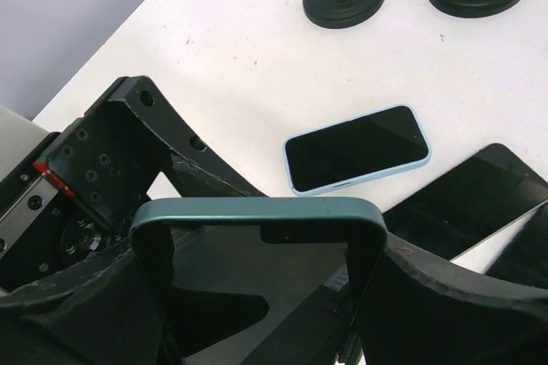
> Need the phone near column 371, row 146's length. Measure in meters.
0.153
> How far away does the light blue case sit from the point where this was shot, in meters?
0.361
